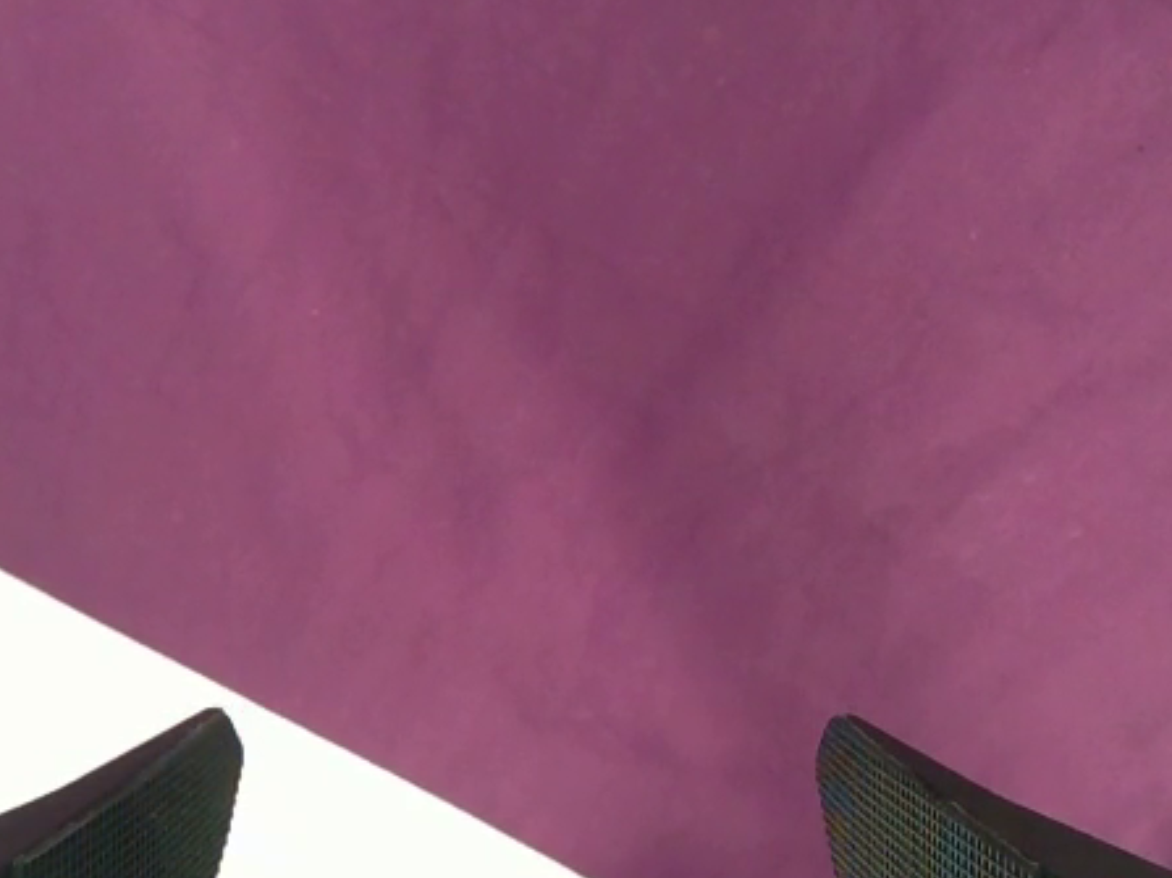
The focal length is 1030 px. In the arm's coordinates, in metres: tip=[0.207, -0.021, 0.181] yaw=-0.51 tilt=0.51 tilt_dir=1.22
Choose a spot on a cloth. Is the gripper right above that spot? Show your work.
Cloth: at (583, 373)
Going straight down, the gripper lands at: (582, 453)
Error right in the picture: about -0.001 m
Error up in the picture: about 0.025 m
Picture right, in the arm's axes = (cos(yaw), sin(yaw)) = (cos(-0.51), sin(-0.51)) = (0.873, -0.488)
Picture up, in the arm's axes = (-sin(yaw), cos(yaw)) = (0.488, 0.873)
Move = error right * picture right + error up * picture up = -0.001 * (0.873, -0.488) + 0.025 * (0.488, 0.873) = (0.011, 0.022) m
New position = tip + move = (0.207, -0.021) + (0.011, 0.022) = (0.218, 0.001) m
Length of the move = sqrt(0.011^2 + 0.022^2) = 0.025 m
Lined up (within 0.02 m)? 0.025 >= 0.02, so no
